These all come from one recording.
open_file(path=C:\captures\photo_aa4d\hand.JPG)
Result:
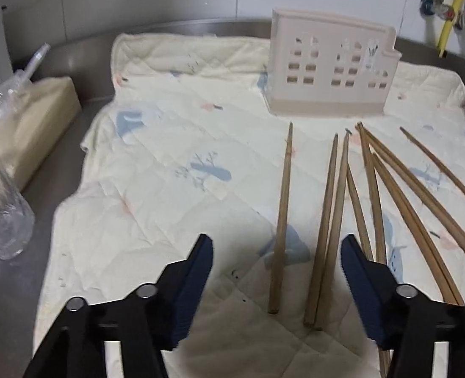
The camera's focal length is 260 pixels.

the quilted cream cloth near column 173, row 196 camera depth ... 0.246 metres.
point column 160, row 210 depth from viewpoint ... 0.235 metres.
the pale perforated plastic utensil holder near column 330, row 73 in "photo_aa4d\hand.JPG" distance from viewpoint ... 0.302 metres.
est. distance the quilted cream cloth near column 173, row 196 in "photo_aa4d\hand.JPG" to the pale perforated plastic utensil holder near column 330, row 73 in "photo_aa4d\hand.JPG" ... 0.248 metres.
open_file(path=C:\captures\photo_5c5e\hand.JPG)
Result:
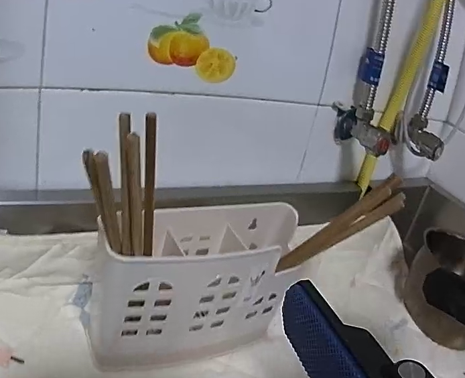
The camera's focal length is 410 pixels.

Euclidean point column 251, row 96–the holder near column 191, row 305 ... 0.238 metres.
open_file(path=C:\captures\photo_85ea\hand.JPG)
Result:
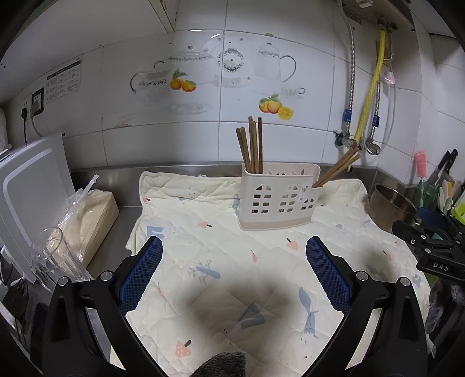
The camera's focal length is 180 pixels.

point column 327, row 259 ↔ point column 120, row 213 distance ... 0.509 metres.
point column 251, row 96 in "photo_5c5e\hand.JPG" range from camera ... 0.457 metres.
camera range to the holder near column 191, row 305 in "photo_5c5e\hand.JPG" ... 0.342 metres.
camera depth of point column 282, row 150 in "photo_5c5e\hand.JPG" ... 0.517 metres.
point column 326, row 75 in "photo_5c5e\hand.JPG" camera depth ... 0.494 metres.
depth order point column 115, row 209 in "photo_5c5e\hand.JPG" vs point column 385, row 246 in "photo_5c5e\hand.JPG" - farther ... Point column 385, row 246 in "photo_5c5e\hand.JPG".
